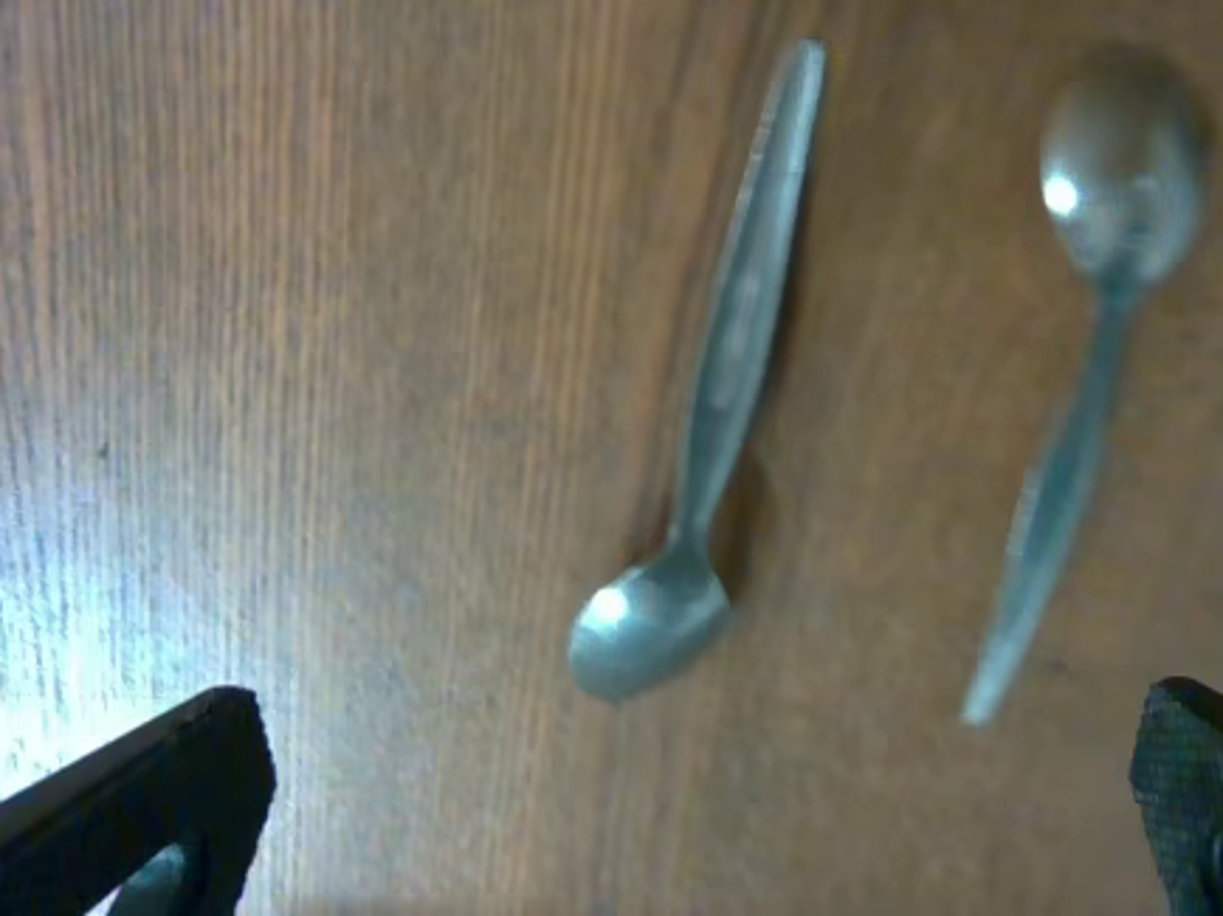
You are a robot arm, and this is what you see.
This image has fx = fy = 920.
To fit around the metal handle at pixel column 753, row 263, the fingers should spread 1.2 cm.
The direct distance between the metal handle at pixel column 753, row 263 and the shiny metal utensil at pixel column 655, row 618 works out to 6.8 cm.
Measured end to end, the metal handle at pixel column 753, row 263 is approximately 8.9 cm.
